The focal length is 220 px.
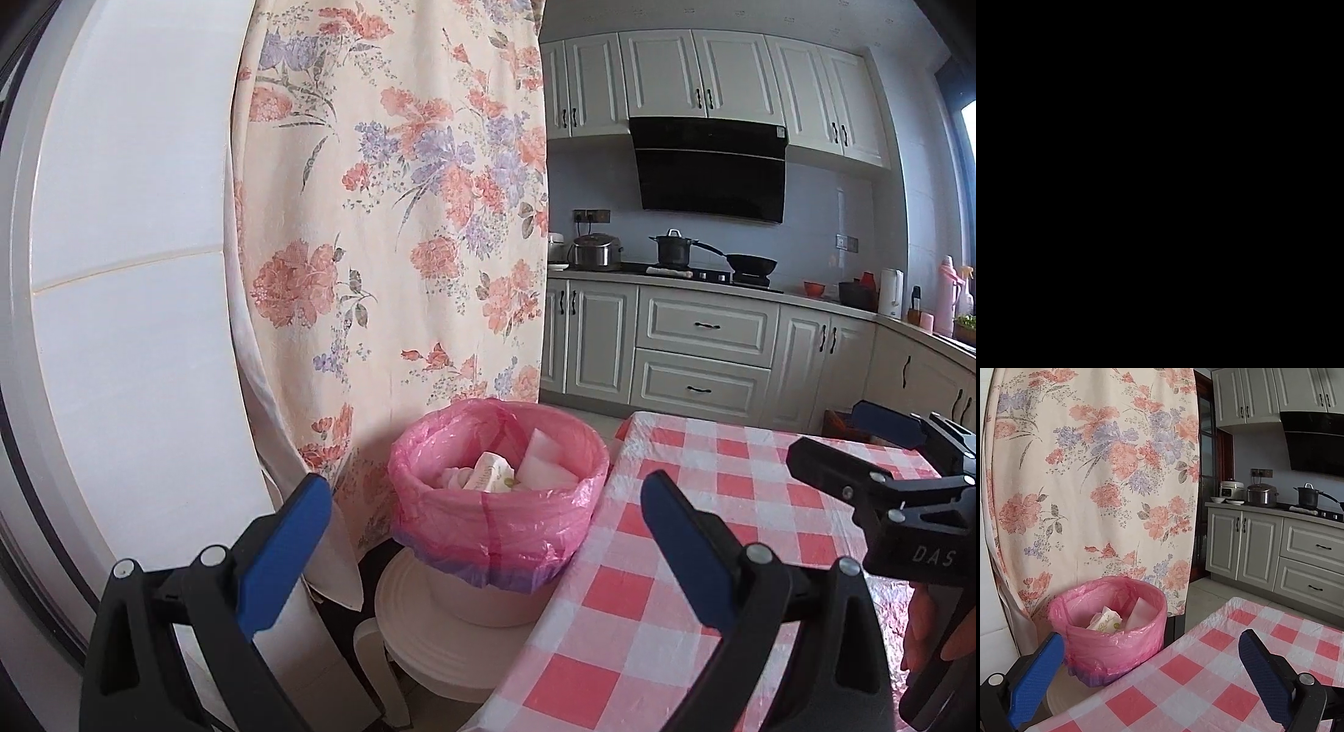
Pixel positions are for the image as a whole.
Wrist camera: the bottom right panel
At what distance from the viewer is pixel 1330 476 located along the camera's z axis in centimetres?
153.1

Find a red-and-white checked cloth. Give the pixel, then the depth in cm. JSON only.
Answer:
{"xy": [1222, 713], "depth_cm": 24.1}

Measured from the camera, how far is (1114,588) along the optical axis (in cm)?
52.8

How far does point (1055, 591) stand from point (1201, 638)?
1.244ft

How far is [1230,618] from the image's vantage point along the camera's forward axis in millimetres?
484

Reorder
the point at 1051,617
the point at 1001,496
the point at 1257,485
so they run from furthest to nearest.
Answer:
1. the point at 1257,485
2. the point at 1001,496
3. the point at 1051,617

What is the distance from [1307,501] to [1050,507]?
6.160ft

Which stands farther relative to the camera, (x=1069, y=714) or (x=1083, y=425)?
(x=1083, y=425)

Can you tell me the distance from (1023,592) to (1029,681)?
46.1 centimetres

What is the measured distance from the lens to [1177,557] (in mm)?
805

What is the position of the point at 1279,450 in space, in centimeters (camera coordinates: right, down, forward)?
(120.5, -105.9, 188.2)

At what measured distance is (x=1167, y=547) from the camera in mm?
766

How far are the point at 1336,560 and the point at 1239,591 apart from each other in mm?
975

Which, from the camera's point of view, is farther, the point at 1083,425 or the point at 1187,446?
the point at 1187,446

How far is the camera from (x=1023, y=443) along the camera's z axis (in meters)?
0.39

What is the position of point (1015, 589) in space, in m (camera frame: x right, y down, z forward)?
(-0.348, 0.086, 0.436)

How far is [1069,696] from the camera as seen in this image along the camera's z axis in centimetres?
33.7

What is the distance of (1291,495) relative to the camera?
1.90m
